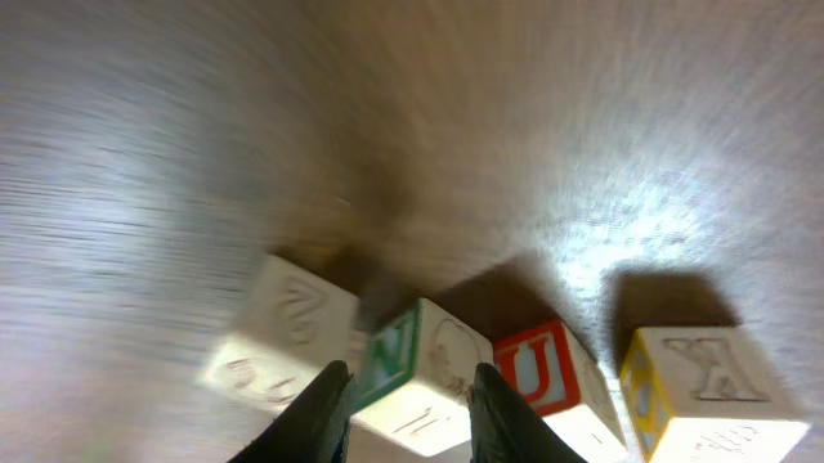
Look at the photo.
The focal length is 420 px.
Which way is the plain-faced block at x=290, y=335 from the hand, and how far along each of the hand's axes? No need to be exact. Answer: 3 cm to the left, 0 cm up, 2 cm forward
